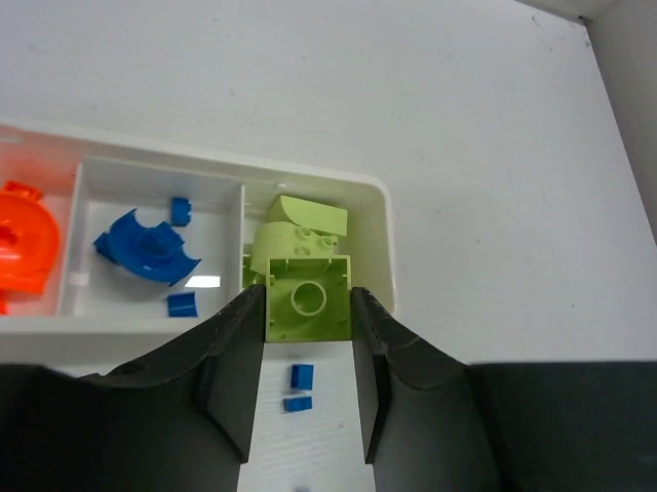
[INFO] depth reading for the white tray at pixel (x=379, y=211): 25.8 centimetres
[INFO] the orange disc at pixel (x=22, y=240) or the light-green square brick at pixel (x=309, y=299) nearer camera: the light-green square brick
[INFO] point (x=435, y=267) camera distance: 33.6 centimetres
[INFO] estimated depth of point (x=502, y=135): 41.9 centimetres
[INFO] d(the light-green square brick at pixel (x=309, y=299), the orange disc at pixel (x=22, y=240)): 16.1 centimetres
[INFO] depth at point (x=121, y=411): 4.7 centimetres
[INFO] less depth (point (x=554, y=159) vs point (x=97, y=291)): point (x=97, y=291)
